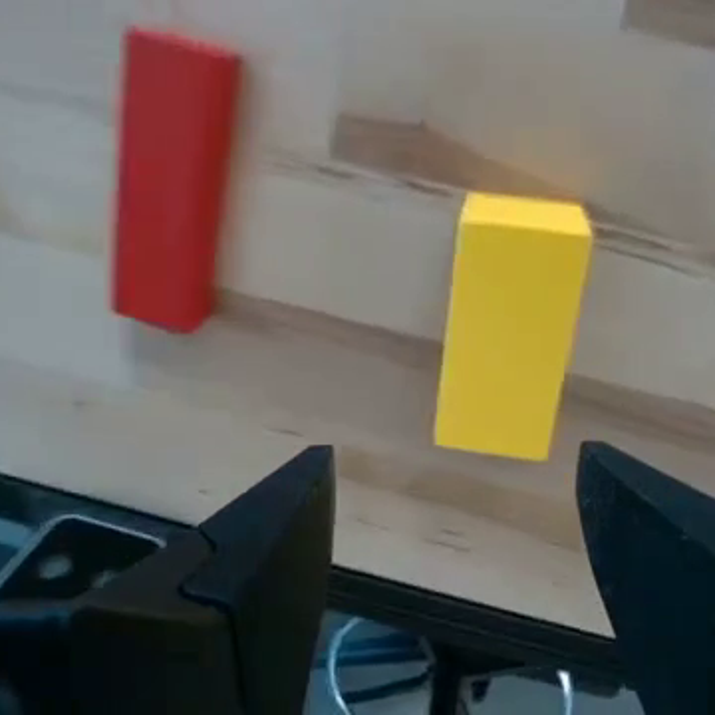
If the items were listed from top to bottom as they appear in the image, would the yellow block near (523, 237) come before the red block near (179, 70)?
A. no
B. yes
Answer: A.
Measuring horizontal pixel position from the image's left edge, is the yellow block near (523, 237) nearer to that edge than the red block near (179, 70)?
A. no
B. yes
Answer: A.
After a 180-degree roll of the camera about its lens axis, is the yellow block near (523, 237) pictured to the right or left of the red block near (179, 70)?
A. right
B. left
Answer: B.
